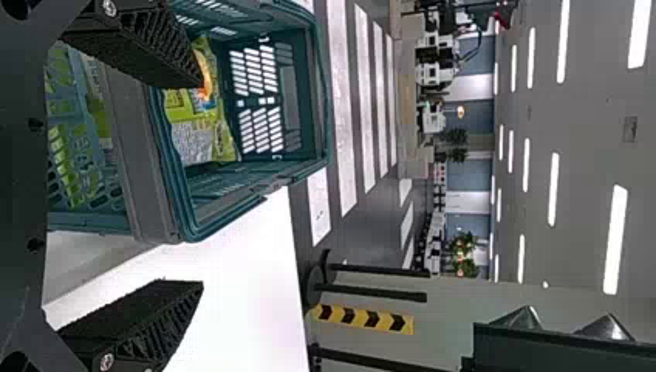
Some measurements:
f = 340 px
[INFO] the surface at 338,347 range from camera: 2.70 meters.
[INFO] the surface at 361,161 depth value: 4.11 meters.
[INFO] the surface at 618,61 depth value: 3.54 meters.
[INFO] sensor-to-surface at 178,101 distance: 0.36 meters.
